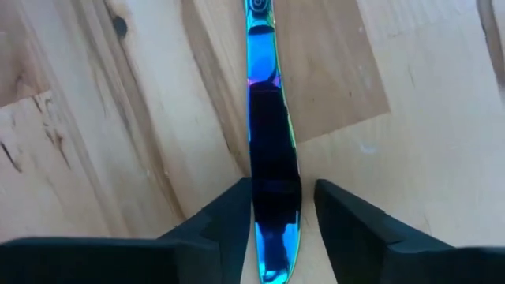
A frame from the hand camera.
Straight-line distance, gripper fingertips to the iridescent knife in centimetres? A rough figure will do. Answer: 4
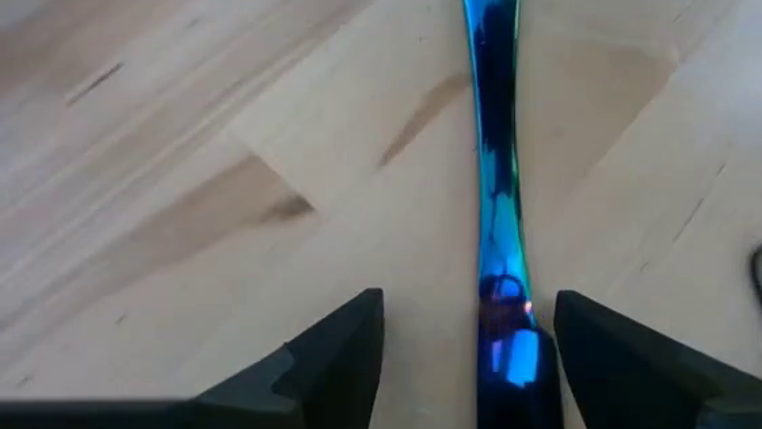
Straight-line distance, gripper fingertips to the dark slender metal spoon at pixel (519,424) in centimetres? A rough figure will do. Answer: 3
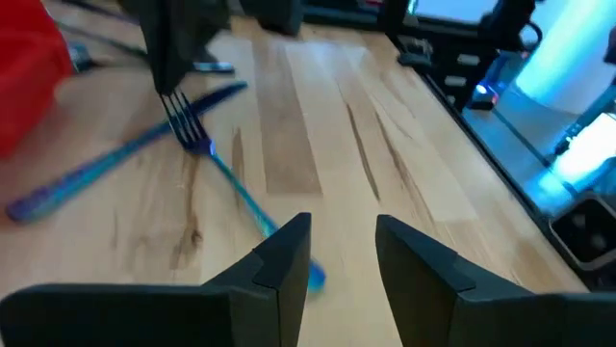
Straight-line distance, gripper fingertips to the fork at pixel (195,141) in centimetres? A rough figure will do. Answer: 19
